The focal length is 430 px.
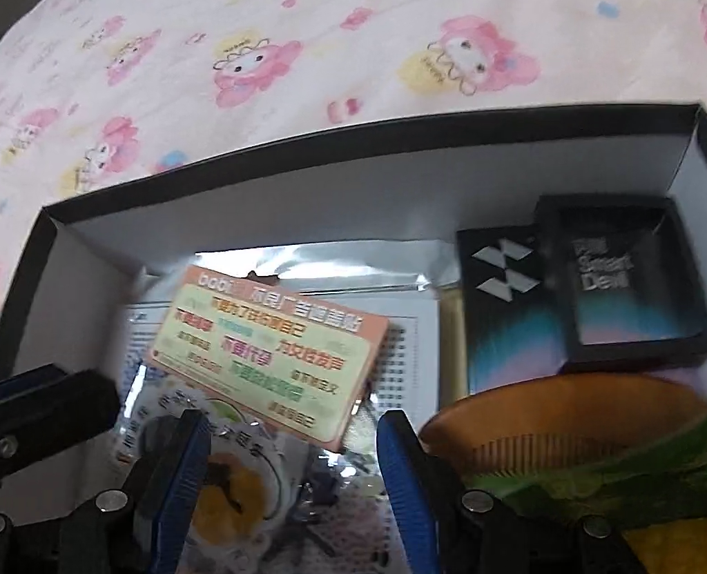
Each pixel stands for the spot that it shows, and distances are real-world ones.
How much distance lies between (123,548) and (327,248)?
152mm

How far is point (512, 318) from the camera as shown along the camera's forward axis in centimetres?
15.8

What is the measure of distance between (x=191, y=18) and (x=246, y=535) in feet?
1.581

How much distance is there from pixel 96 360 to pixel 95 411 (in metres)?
0.117

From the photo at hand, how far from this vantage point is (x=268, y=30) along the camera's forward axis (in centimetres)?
32.8

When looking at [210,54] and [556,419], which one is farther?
[210,54]

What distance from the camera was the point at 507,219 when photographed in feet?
0.563

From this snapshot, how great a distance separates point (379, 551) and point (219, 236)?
15.0 centimetres

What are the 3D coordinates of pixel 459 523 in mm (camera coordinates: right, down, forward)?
(23, 46, 73)

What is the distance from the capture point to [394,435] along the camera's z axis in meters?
0.104

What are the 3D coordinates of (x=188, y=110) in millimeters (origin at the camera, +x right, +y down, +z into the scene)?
(-129, -147, 307)

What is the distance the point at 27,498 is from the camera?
13.4 cm

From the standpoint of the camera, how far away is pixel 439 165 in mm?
146

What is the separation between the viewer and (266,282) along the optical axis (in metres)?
0.194

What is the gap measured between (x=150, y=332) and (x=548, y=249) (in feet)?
0.613

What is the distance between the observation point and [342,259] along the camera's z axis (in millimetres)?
192

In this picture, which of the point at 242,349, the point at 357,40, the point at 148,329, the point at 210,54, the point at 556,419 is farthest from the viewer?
the point at 210,54

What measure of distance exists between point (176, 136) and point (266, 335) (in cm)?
21.1

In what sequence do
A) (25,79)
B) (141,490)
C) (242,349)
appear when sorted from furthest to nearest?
1. (25,79)
2. (242,349)
3. (141,490)

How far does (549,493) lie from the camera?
11.7cm

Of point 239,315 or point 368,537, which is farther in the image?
point 239,315

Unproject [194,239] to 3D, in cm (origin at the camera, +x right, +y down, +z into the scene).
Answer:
(-7.4, -2.3, 19.0)

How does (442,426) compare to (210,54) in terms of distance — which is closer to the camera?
(442,426)
